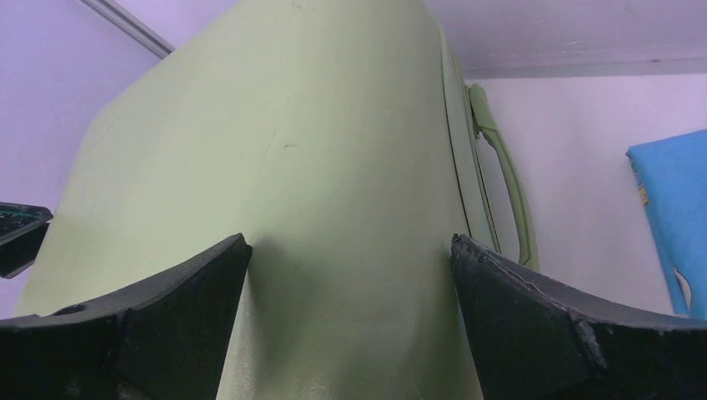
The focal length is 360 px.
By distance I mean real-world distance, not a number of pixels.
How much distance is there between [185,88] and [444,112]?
193 mm

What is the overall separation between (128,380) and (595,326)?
87mm

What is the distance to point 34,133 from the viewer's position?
0.62 m

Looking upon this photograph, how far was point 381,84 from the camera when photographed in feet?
0.56

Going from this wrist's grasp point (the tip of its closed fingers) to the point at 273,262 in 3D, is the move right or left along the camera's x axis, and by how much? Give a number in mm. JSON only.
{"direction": "left", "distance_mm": 30}

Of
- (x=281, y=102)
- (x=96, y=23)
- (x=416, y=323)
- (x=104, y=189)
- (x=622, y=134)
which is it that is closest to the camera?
(x=416, y=323)

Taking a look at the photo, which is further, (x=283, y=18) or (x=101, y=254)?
(x=101, y=254)

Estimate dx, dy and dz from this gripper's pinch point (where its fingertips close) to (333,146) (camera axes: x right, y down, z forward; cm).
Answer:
(-0.6, -4.0, 0.6)

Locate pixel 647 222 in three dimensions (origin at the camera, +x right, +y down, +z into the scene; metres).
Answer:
(0.228, 0.016, 0.275)

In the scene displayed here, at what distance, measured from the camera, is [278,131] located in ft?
0.58

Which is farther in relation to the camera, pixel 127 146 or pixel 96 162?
pixel 96 162

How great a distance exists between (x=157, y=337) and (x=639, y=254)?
323 mm

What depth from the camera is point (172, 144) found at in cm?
24.1

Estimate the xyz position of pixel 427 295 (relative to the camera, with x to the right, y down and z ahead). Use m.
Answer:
(0.027, 0.034, 0.131)

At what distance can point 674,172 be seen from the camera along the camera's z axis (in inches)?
10.26

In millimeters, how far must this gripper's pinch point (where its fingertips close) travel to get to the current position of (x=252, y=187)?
56

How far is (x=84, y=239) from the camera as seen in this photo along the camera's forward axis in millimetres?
270

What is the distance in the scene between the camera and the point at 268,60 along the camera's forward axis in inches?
8.17

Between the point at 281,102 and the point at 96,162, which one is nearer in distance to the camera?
the point at 281,102

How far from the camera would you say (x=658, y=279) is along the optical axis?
0.849 ft

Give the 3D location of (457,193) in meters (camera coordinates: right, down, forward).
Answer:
(0.047, -0.003, 0.161)

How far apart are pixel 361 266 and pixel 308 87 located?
0.315 ft

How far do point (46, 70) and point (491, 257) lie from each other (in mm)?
801

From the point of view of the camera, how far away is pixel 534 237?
0.30 metres

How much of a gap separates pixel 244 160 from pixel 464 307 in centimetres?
12.4

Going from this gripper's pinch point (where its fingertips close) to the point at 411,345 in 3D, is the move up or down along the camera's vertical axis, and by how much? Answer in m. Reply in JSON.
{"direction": "down", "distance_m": 0.032}

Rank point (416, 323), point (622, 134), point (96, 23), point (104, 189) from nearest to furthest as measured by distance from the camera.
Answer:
1. point (416, 323)
2. point (104, 189)
3. point (622, 134)
4. point (96, 23)
